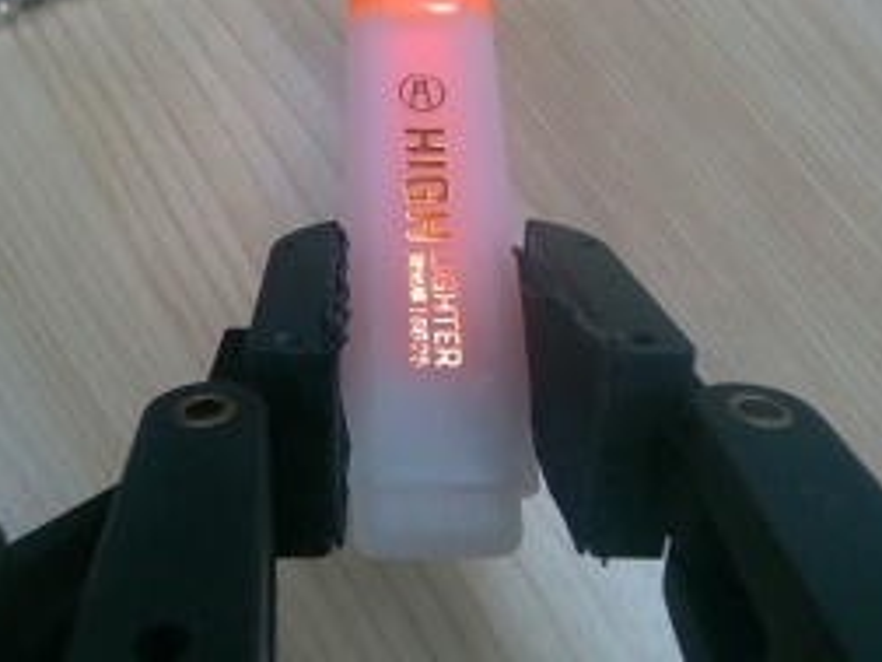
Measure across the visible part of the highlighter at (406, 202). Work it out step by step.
Actual size: about 2.0 cm
Endpoints: (345, 205), (510, 197)
Apparent size = sqrt((510 - 345)^2 + (205 - 197)^2) = 165 px
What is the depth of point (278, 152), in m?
0.169
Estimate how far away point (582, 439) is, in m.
0.073
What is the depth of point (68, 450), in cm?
14.3
